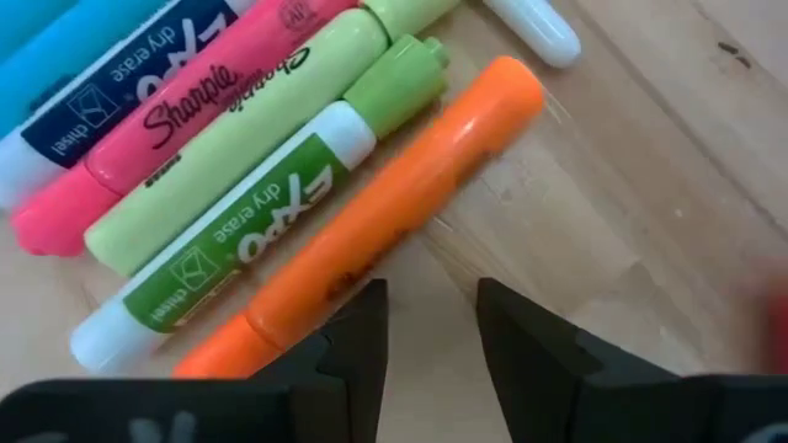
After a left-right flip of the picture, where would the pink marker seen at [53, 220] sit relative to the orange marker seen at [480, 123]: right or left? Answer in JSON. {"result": "right"}
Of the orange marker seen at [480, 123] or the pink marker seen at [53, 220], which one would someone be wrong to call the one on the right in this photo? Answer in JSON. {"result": "the pink marker"}
